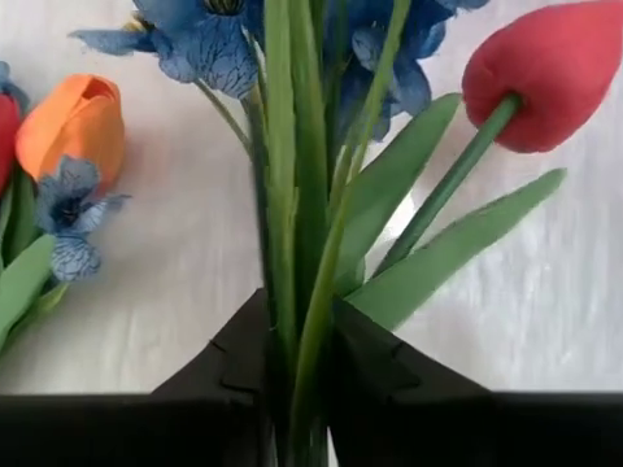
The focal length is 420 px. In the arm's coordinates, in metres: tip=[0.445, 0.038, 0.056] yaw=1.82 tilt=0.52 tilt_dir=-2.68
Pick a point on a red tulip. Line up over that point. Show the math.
Red tulip: at (553, 59)
Spot straight below the gripper: (292, 306)
Error right in the picture ≈ 0.066 m
Error up in the picture ≈ 0.062 m
Picture right, in the arm's axes = (cos(yaw), sin(yaw)) = (cos(1.82), sin(1.82)) = (-0.247, 0.969)
Picture up, in the arm's axes = (-sin(yaw), cos(yaw)) = (-0.969, -0.247)
Move = error right × picture right + error up × picture up = 0.066 × (-0.247, 0.969) + 0.062 × (-0.969, -0.247) = (-0.076, 0.049) m
New position = tip + move = (0.445, 0.038) + (-0.076, 0.049) = (0.369, 0.087) m
Distance to move = √((-0.076)² + 0.049²) = 0.090 m
Lined up already (within 0.02 m)? 0.090 ≥ 0.02, so no
